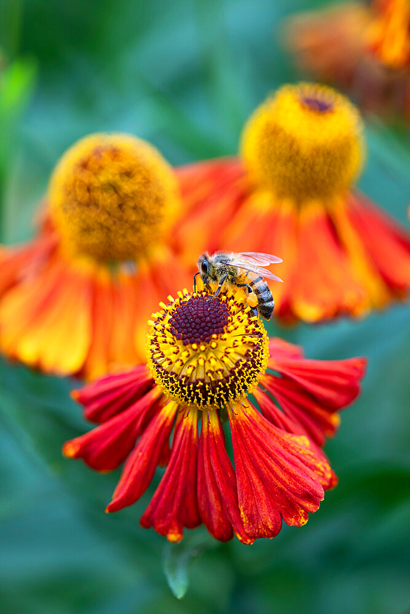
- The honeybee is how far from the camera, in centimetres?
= 16.2
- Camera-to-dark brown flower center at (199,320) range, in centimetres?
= 14.1
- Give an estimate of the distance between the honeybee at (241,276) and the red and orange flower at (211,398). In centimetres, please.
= 2.8
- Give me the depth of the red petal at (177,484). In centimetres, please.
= 14.0
